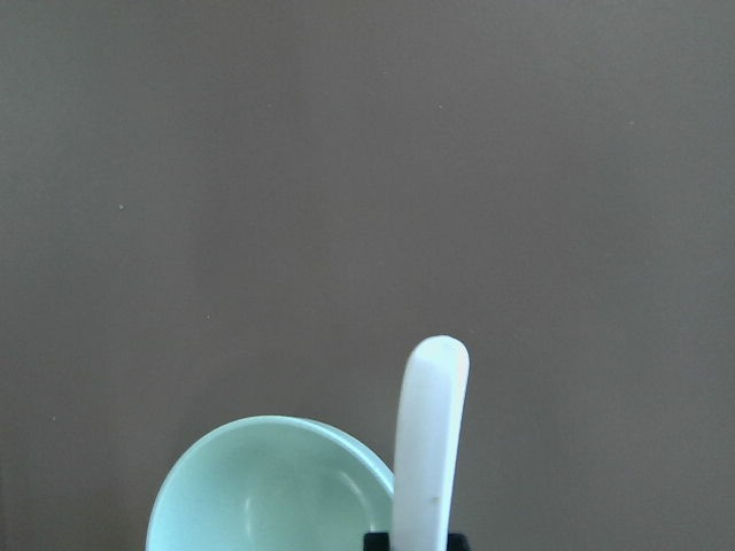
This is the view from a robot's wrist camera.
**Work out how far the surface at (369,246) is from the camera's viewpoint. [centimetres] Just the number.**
28.8

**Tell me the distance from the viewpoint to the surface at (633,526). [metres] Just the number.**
0.242

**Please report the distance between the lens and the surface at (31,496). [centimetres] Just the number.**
34.2

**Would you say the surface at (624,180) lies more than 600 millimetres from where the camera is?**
No.

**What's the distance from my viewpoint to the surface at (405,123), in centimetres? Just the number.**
28.8

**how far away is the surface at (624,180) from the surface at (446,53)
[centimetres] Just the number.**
11.3

